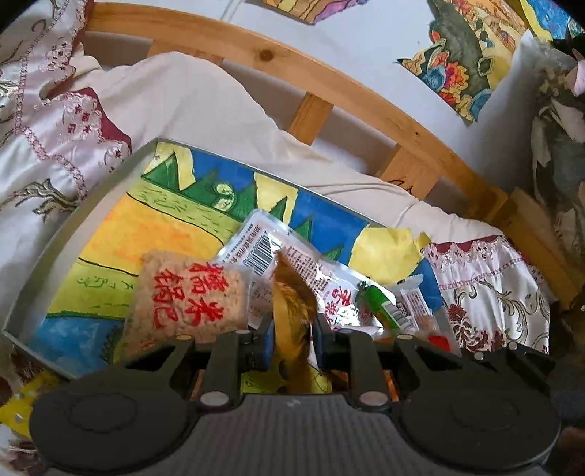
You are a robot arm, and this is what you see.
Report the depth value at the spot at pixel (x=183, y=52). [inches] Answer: 11.2 inches
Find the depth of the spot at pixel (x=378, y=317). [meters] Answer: 0.201 meters
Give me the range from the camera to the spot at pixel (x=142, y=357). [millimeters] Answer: 76 millimeters
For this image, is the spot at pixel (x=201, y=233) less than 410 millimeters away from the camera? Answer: yes
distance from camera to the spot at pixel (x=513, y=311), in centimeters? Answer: 32.0 centimeters
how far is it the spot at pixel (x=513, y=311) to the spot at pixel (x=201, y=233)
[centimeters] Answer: 45.5 centimeters
